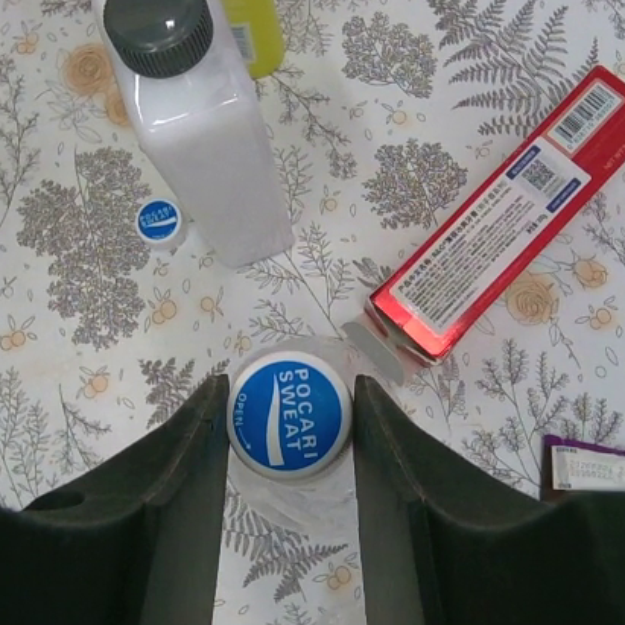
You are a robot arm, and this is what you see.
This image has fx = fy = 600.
Operator: Can you tell me whether the red box at [488, 242] or the blue bottle cap at [289, 406] is farther from the gripper's fingertips?
Robot: red box
Operator: Can you tell whether the white bottle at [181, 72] is farther from the camera or closer to it than the red box at [488, 242]?
Robot: closer
Operator: Is it necessary for the white bottle to move right to become aligned with the motionless gripper? (Y/N)
Robot: Y.
Operator: Where is the red box at [488, 242] vertically in the frame compared to the white bottle, up or down?
Robot: down
